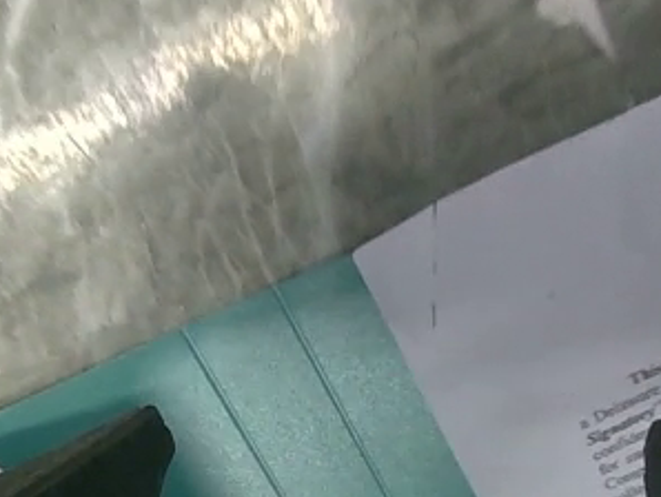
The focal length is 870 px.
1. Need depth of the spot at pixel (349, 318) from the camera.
17.2 centimeters
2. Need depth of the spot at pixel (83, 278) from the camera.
17.5 centimeters
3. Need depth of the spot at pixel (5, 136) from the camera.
16.9 centimeters
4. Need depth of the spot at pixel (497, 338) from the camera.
17.0 centimeters
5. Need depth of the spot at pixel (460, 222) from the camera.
16.4 centimeters
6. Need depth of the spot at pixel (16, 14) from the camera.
16.2 centimeters
